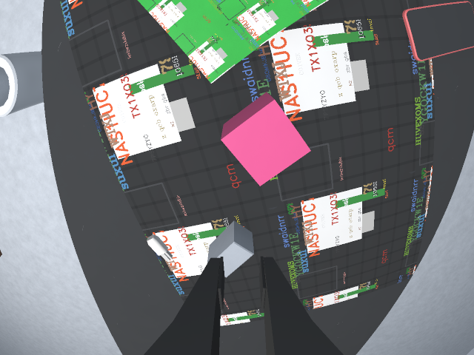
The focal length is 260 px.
From fingertips to the block near x=232, y=247, what's the distance?
Answer: 21.6 cm
From fingertips to the phone near x=441, y=29, what's the distance?
Answer: 36.9 cm
From fingertips to point x=158, y=11, what's the distance?
Answer: 24.2 cm
From fingertips to the cube near x=264, y=139, what's the distance?
Answer: 15.8 cm
From fingertips to the plug near x=159, y=247, what's the distance?
Answer: 28.5 cm
From fingertips to point x=447, y=158, what's the distance?
Answer: 39.4 cm
